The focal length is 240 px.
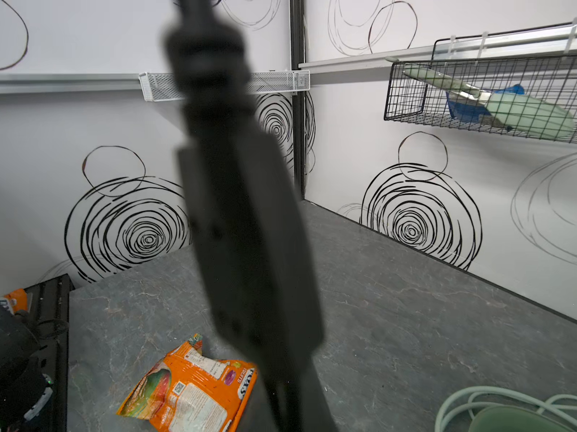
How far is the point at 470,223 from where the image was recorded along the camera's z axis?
55.8cm

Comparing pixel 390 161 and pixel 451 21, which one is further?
pixel 390 161

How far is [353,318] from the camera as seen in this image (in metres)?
0.450

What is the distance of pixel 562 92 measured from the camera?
37.9 centimetres

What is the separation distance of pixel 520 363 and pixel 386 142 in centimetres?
50.3

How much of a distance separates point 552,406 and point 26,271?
953mm

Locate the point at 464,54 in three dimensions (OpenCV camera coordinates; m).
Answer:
(0.326, -0.280, 0.449)

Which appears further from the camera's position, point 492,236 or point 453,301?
point 492,236

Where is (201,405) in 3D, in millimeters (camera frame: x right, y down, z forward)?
(-106, 217, 295)

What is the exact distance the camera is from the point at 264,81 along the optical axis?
0.693 metres

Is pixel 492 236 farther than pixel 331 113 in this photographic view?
No

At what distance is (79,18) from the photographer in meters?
0.464

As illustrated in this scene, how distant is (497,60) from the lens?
42.1 cm

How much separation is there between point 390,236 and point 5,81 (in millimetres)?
901

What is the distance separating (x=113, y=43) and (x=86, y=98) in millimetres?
122

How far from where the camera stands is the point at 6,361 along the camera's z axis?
0.884 ft

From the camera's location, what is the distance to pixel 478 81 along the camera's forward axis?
45.2 centimetres
